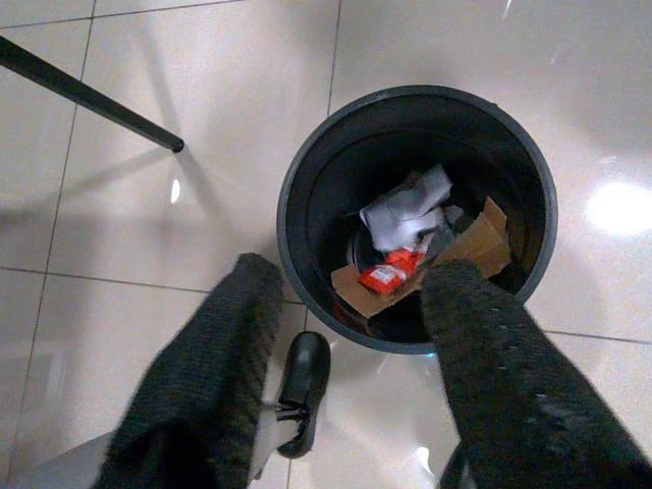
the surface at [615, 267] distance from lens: 548 mm.
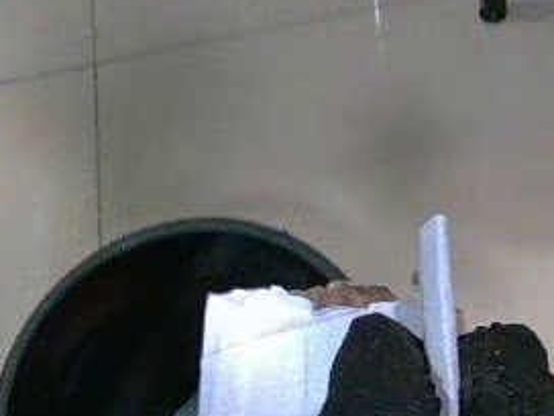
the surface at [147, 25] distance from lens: 915 mm.
